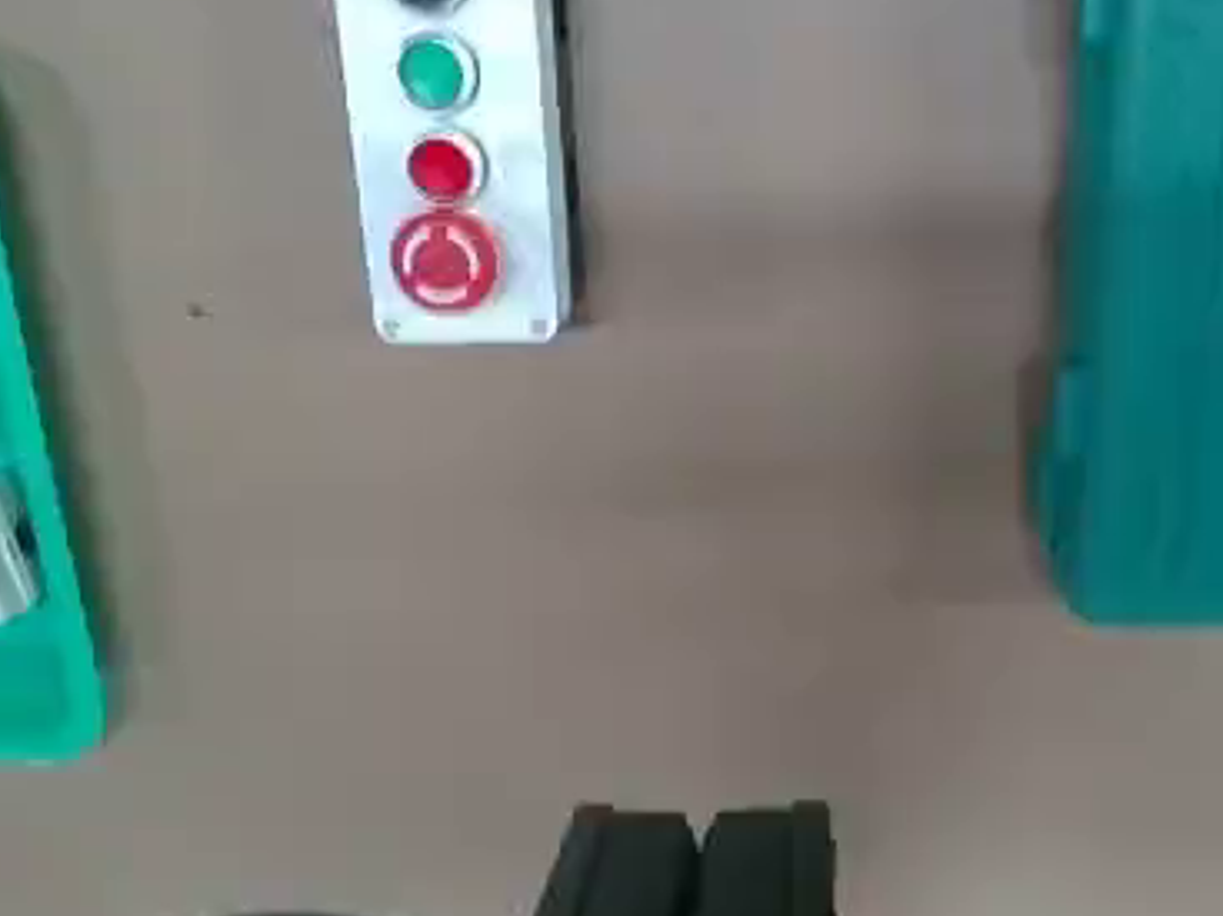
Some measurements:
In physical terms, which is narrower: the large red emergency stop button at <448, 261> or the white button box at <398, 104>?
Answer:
The large red emergency stop button.
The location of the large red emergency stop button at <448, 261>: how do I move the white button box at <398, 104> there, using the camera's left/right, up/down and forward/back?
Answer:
1.5 cm right, then 5.5 cm down, then 1.2 cm forward.
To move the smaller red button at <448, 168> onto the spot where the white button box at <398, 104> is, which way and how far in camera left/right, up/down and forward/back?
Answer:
1.8 cm left, then 2.3 cm up, then 0.1 cm back.
